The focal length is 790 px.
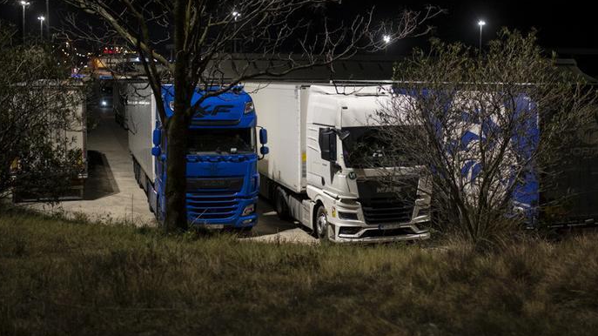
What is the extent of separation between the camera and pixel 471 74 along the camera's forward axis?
40.6ft

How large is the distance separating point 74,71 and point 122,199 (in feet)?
17.3

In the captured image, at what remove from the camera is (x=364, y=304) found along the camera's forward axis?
25.0 feet

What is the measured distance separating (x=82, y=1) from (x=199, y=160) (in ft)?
17.9

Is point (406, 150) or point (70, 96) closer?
point (406, 150)

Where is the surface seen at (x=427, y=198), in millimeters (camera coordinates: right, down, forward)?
(2475, 577, 15000)

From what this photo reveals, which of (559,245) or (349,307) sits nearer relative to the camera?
(349,307)

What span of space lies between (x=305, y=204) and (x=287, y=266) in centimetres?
864

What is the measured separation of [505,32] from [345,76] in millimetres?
26155

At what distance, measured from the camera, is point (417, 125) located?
41.8ft

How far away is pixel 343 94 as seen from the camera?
1609cm

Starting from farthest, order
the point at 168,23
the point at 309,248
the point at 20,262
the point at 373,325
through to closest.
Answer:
the point at 168,23
the point at 309,248
the point at 20,262
the point at 373,325

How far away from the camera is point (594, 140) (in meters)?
15.7

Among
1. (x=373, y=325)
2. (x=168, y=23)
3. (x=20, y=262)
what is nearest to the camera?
(x=373, y=325)

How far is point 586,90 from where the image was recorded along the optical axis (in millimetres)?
14660

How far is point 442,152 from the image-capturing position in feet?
40.6

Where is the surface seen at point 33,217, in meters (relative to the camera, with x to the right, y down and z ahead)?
(-5.21, 0.97, 15.64)

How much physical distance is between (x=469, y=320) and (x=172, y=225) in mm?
7517

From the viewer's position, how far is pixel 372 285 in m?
8.52

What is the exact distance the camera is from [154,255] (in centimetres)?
990

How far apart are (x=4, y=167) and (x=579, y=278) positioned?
38.5ft

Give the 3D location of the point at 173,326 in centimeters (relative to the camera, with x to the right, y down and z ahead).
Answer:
(-109, 138, 688)

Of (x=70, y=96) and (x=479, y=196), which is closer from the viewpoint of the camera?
(x=479, y=196)
